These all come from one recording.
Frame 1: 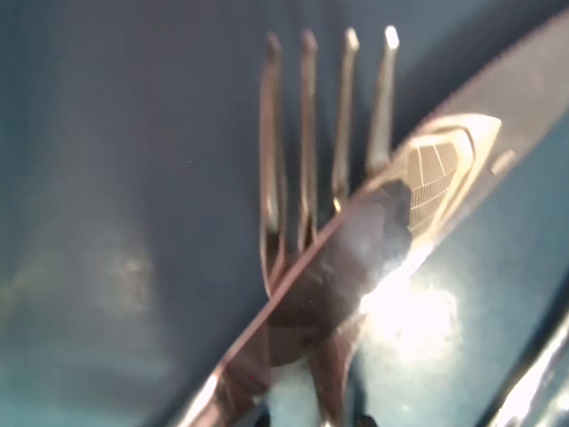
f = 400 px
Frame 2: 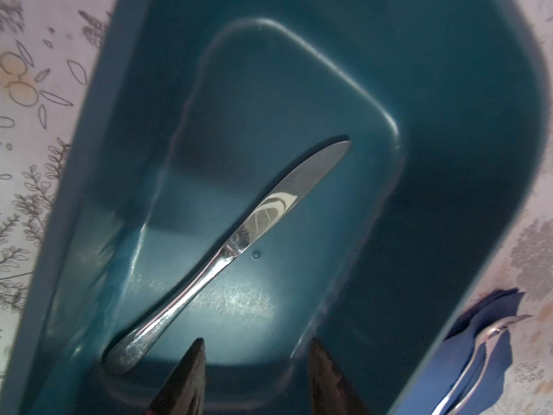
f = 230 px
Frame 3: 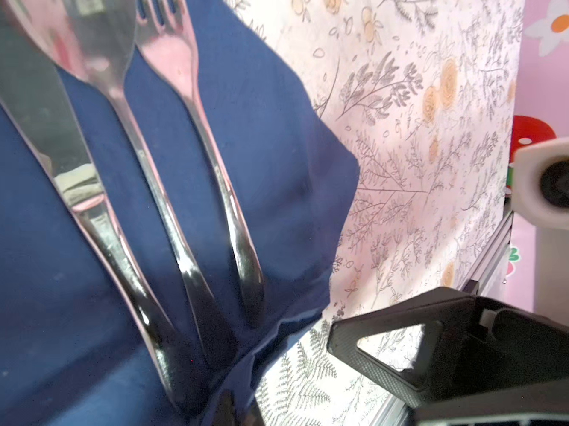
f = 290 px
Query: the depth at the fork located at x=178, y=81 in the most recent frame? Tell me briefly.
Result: Roughly 10.0 cm.
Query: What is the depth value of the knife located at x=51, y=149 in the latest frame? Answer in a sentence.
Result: It's 7.4 cm away.
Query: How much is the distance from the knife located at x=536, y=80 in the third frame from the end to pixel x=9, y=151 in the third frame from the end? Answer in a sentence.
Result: I'd say 8.4 cm.
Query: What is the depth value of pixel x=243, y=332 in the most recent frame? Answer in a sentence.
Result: I'd say 13.6 cm.
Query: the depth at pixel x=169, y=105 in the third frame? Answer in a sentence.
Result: Pixel x=169, y=105 in the third frame sits about 9.9 cm away.
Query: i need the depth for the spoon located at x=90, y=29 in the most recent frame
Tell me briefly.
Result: Close to 7.8 cm.
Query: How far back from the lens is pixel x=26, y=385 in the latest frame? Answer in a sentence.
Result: I'd say 7.2 cm.
